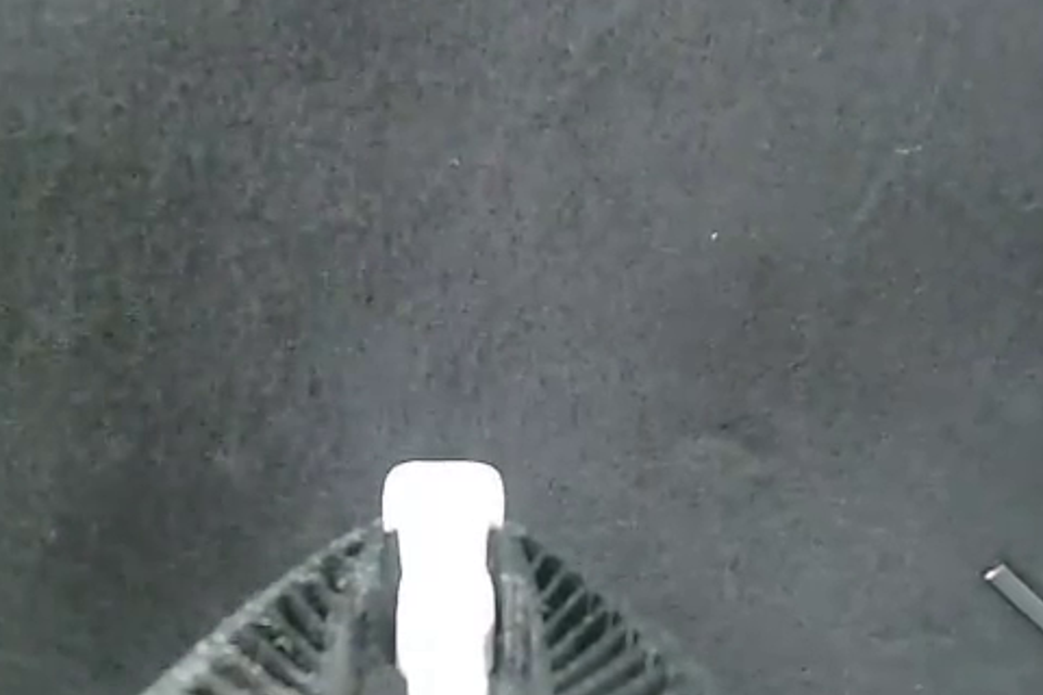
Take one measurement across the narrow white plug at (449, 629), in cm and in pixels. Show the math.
Actual span: about 1.2 cm
Edges: (396, 629), (494, 629)
Span in the image = 494 - 396 = 98 px
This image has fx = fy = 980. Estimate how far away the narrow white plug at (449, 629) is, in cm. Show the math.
Distance from the camera = focal length * actual span / span in the image = 980 * 1.2 / 98 = 12.0 cm
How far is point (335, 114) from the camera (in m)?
0.184
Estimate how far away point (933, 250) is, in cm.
18.7
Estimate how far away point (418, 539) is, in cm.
12.7
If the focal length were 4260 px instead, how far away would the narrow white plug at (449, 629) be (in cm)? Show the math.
Distance from the camera = focal length * actual span / span in the image = 4260 * 1.2 / 98 = 52.2 cm
